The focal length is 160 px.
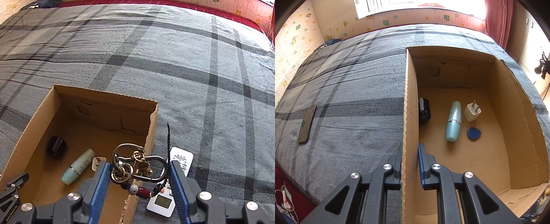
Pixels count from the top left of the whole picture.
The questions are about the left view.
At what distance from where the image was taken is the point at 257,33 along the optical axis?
625 millimetres

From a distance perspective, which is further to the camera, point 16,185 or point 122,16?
point 122,16

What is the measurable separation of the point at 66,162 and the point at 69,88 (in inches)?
6.12

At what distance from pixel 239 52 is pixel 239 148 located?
44.5cm

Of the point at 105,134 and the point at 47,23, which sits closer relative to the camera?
the point at 105,134

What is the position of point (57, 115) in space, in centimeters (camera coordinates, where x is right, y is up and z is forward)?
(-17.2, -0.6, 32.5)

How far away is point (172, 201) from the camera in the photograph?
0.255 m

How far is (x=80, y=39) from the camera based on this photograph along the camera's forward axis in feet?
2.057

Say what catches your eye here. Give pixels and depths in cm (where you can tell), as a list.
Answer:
- keyring (139, 170)
- remote (182, 156): 30.0 cm

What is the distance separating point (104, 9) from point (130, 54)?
0.496 m

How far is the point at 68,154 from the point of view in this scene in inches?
12.89

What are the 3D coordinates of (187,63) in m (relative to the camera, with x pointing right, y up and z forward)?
(0.159, 0.156, 0.490)

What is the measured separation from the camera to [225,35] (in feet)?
1.980

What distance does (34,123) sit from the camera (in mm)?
258

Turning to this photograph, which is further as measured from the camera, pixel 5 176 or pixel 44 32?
pixel 44 32

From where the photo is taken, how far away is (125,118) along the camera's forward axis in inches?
12.47

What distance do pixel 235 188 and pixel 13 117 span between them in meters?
0.615

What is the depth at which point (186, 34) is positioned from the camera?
603 millimetres
